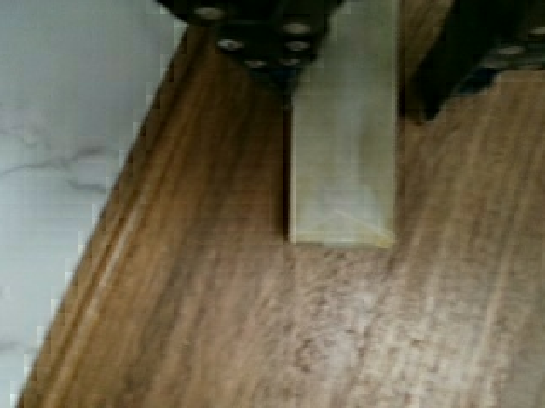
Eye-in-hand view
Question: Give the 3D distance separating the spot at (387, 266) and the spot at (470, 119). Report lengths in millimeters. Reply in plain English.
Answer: Roughly 62 mm.

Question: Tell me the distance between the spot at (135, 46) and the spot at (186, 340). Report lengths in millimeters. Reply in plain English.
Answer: ~123 mm

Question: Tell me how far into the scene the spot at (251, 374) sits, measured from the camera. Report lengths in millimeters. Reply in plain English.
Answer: Close to 191 mm.

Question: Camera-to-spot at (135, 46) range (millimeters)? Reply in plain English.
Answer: It's 219 mm away.

